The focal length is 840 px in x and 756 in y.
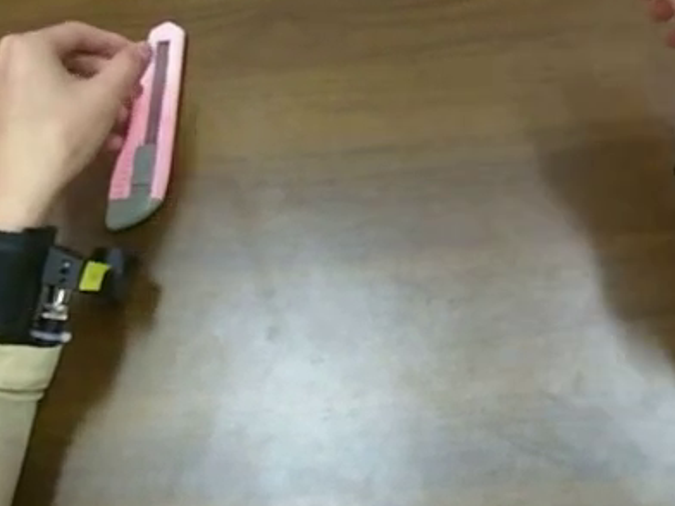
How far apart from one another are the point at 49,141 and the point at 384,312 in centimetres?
20.3

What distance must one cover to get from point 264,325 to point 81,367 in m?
0.11

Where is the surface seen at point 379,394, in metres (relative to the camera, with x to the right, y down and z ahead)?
(0.023, 0.084, 0.461)

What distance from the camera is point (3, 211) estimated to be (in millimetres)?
385

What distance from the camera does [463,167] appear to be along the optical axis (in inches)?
19.48

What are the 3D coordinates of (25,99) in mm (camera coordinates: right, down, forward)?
(-152, -83, 403)

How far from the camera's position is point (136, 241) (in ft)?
1.66

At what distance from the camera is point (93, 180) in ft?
1.66

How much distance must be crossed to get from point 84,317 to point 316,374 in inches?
5.58

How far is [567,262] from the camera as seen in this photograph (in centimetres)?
47.0

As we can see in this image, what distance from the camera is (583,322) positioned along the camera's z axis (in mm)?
459

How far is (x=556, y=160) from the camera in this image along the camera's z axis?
488 millimetres

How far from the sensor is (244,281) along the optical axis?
49.0cm

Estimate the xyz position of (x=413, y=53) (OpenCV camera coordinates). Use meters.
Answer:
(0.049, -0.143, 0.527)

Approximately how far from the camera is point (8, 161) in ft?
1.29
